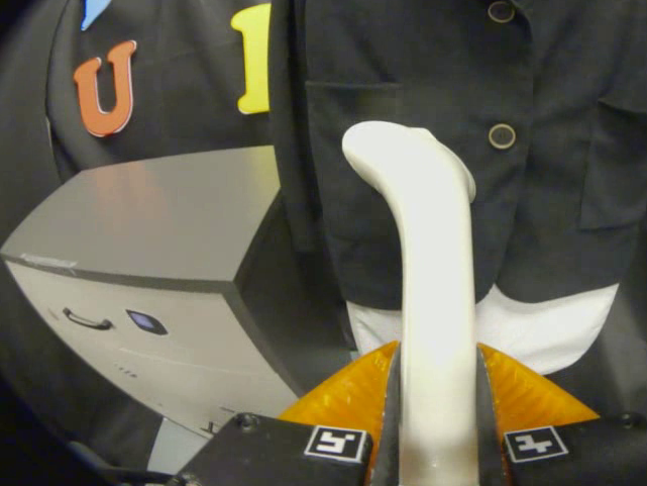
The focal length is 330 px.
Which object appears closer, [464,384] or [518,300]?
[464,384]

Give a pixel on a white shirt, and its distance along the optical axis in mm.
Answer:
(547, 327), 305 mm

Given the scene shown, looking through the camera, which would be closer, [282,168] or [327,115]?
[327,115]

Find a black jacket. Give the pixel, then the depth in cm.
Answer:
(436, 50), 19.7 cm

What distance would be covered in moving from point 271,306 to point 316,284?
13.3 cm

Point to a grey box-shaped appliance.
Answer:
(143, 252)

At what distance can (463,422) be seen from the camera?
0.091 meters

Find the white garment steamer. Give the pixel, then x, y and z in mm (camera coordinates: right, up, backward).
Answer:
(426, 252), at (41, -4, -126)

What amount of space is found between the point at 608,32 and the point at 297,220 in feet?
1.236

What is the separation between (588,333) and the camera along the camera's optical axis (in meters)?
0.299

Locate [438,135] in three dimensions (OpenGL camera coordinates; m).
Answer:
(0.087, 0.098, -0.232)

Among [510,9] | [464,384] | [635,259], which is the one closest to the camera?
[464,384]

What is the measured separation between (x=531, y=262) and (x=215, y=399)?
19.55 inches

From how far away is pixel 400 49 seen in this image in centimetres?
20.2

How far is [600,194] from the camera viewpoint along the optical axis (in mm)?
220

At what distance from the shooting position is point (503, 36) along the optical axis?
0.176m

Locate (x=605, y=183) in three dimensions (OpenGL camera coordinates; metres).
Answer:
(0.256, 0.062, -0.213)

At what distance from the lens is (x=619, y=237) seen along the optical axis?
0.235 meters

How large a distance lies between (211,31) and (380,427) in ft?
2.829

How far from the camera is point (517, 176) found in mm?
232

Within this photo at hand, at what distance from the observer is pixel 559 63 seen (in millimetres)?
174
